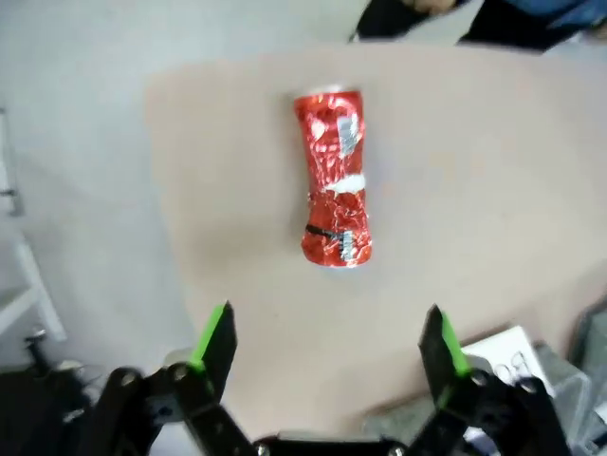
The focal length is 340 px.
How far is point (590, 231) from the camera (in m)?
0.405
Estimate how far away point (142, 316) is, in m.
0.980
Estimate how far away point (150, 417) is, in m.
0.091
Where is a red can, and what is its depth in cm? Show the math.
Location: (336, 241)
Opposite edges: (328, 89), (337, 266)
Span in the image = sqrt((337 - 328)^2 + (266 - 89)^2) = 177 px
True span ≈ 12.8 cm
Distance from the camera = focal length * true span / span in the image = 340 * 12.8 / 177 = 24.6 cm
